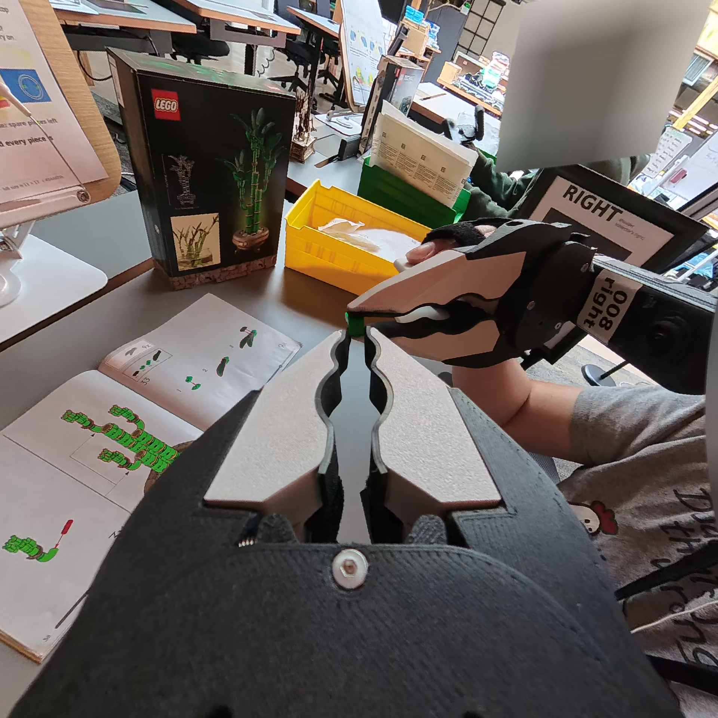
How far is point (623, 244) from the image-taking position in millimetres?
490

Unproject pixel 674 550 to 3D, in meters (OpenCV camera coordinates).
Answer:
(0.289, 0.176, 0.276)

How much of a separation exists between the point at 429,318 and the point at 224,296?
0.42 metres

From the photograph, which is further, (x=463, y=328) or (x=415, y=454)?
(x=463, y=328)

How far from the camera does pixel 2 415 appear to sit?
302 mm

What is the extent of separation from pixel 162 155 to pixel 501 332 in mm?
404

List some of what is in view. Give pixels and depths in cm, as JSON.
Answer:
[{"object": "dark table", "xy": [307, 303], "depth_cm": 55.2}, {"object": "yellow bin", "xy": [338, 248], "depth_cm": 53.8}, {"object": "green bin", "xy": [404, 198], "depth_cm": 79.6}, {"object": "open instruction booklet", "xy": [136, 408], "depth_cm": 33.9}, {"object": "stand", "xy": [37, 273], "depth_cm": 40.6}]

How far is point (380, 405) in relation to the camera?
4.18 inches

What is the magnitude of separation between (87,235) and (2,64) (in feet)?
0.82

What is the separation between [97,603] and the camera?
50mm

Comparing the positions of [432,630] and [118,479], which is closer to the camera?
[432,630]

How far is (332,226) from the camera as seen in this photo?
626 millimetres

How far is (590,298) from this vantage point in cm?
19.4

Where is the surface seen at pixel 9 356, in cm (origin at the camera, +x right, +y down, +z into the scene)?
(-39.0, -0.3, 33.7)

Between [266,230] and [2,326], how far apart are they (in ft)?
1.16

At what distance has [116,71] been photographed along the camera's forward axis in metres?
0.30

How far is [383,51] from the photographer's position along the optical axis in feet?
3.86

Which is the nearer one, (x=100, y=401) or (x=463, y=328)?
(x=463, y=328)
